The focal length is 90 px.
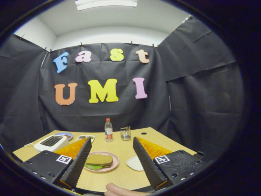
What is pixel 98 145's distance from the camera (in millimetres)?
533

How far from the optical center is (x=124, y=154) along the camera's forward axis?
1.418ft

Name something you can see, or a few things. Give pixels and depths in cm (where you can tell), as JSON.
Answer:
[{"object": "pink plate", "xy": [114, 163], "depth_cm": 32.0}, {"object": "small glass holder", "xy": [125, 133]}, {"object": "brown bread slice", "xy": [99, 159]}, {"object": "blue plate", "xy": [66, 135], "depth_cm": 57.5}, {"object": "red cap", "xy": [108, 120], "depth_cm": 62.2}, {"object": "white toaster", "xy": [52, 142], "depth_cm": 22.9}]

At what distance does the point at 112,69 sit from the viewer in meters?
1.020

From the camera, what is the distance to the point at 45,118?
657mm

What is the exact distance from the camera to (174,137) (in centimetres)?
93.6

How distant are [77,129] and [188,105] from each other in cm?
131.2

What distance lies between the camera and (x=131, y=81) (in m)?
1.069

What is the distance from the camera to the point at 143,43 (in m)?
1.157

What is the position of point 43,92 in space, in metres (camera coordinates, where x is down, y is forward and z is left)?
(-0.098, 0.664, 1.047)

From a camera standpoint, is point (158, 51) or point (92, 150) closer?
point (92, 150)

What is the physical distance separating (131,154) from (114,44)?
146.0 cm

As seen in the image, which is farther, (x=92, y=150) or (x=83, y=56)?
(x=83, y=56)

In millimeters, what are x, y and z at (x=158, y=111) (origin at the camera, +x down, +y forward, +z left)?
(199, 1089, -364)

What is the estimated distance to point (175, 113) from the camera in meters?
0.992

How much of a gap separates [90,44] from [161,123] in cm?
161.7

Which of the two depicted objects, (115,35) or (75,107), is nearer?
(75,107)

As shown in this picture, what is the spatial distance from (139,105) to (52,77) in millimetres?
1223
